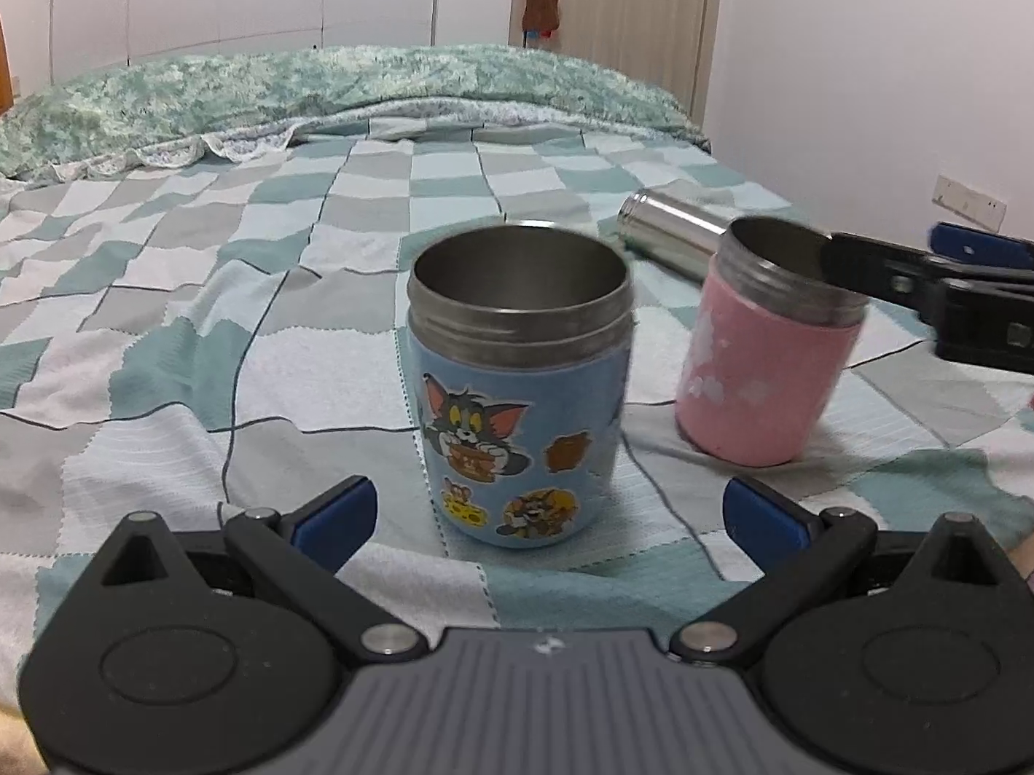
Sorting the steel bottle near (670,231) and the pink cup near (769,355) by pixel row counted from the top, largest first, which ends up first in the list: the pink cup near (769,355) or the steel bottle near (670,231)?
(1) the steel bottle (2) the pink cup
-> 2
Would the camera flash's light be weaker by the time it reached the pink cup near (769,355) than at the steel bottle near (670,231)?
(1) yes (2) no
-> 2
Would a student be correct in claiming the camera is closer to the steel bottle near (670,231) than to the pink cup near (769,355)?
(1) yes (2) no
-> 2
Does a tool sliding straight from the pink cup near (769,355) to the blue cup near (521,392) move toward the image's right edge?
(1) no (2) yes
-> 1
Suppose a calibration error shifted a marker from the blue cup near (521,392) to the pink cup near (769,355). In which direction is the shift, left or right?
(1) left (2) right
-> 2
